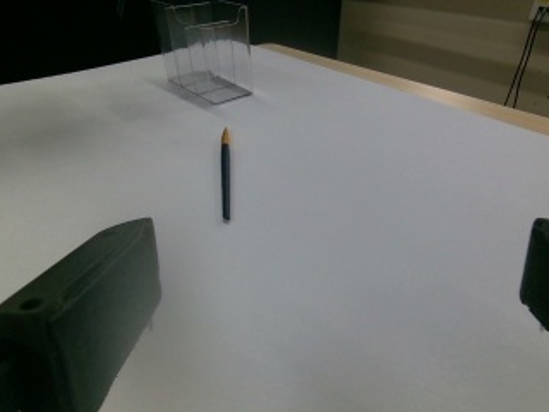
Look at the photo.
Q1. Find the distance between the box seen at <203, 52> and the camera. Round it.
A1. 42 cm or so.

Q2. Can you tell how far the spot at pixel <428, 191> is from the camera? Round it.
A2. I'd say 29 cm.

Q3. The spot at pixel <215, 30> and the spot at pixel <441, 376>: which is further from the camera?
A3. The farther one is the spot at pixel <215, 30>.

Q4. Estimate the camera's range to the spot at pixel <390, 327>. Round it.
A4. It's roughly 19 cm from the lens.

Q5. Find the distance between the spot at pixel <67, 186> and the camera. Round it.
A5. 32 cm, roughly.

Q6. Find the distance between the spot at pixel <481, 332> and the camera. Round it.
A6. 18 cm, roughly.

